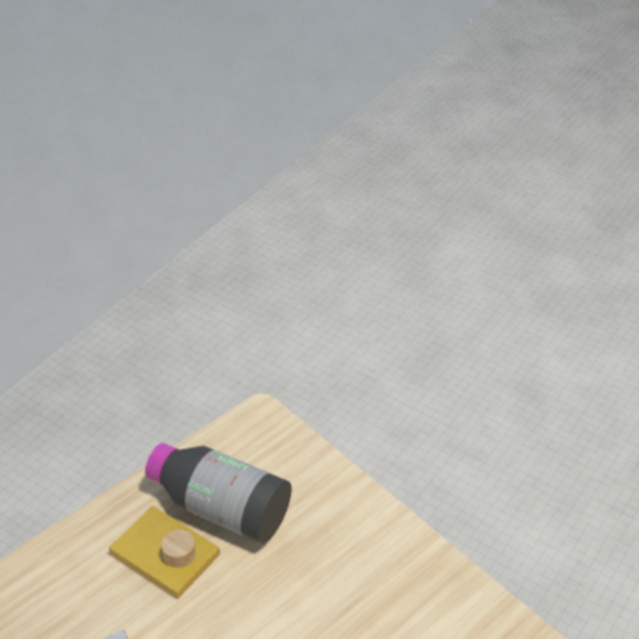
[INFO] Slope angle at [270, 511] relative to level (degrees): 89
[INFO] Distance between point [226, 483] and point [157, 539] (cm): 6.7
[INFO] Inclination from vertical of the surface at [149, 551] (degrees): 90
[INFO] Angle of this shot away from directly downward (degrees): 47
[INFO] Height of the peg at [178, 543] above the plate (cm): 1.4
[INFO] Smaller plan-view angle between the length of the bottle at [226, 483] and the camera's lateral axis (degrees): 28
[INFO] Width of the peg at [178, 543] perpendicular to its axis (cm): 2.3
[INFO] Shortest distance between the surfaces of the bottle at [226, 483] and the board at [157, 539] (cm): 0.9
